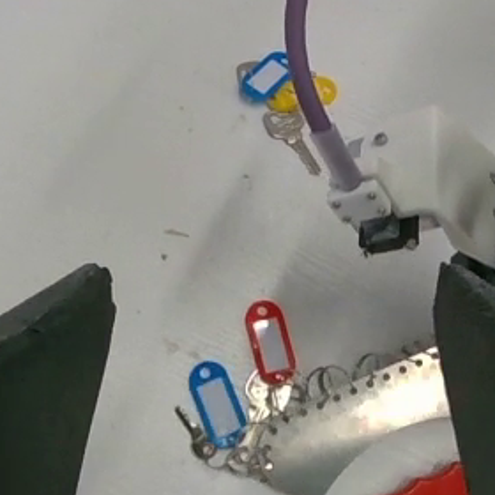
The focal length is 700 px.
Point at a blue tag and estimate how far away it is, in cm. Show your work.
Pixel: (213, 389)
Edge pixels: (200, 362), (233, 444)
Size in the image = √((233 - 200)² + (444 - 362)²) = 88 px
True size ≈ 4.8 cm
Depth = focal length × true size / size in the image = 700 × 4.8 / 88 = 38.2 cm
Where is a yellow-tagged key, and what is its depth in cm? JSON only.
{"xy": [280, 98], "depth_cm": 46.0}
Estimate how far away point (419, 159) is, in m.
0.266
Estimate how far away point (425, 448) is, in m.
0.388
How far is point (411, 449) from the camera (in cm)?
38.6
